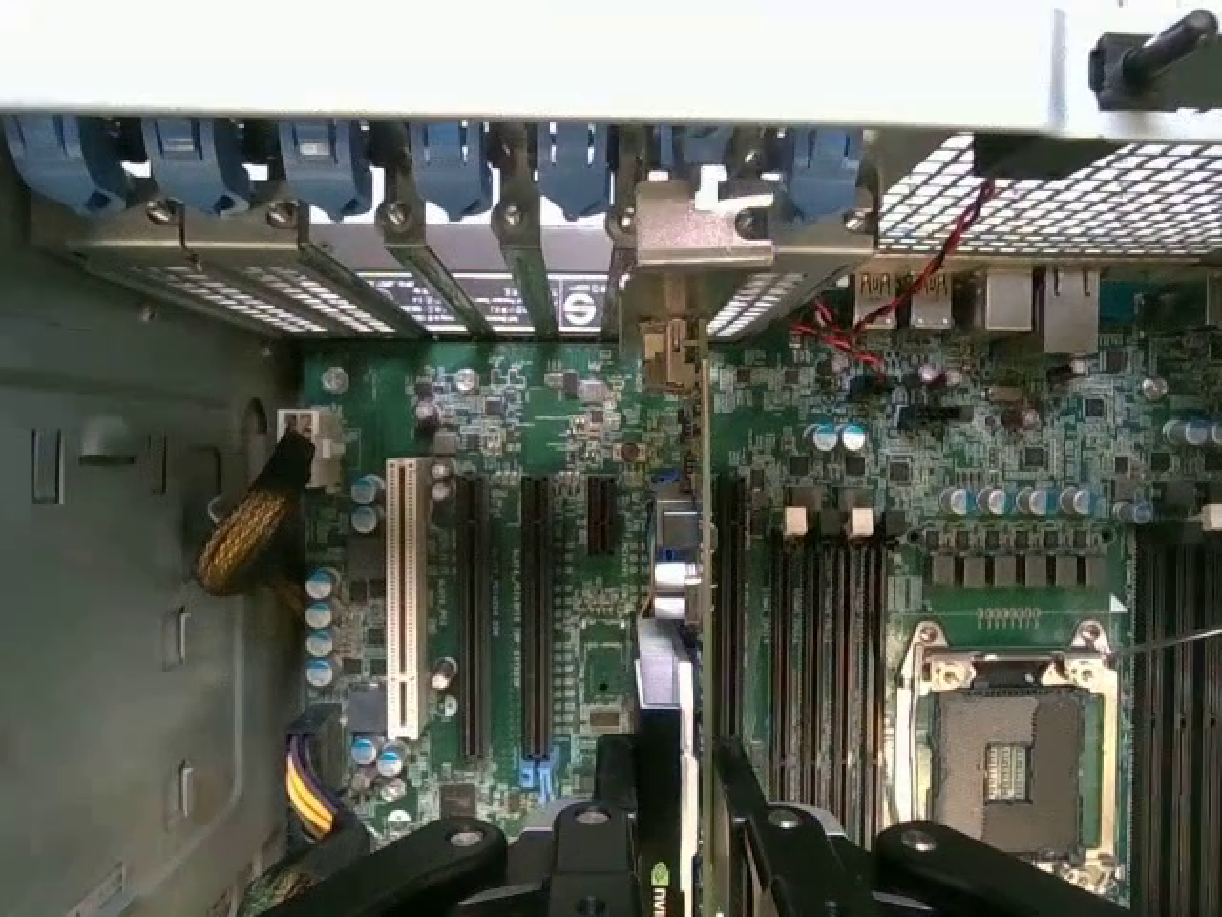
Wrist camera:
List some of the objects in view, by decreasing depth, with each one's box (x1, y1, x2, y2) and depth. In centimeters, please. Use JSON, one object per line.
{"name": "green motherboard", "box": [304, 321, 1222, 898], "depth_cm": 24.7}
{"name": "red wire", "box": [792, 180, 995, 369], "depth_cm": 24.0}
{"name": "yellow and black cable", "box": [286, 736, 340, 839], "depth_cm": 20.3}

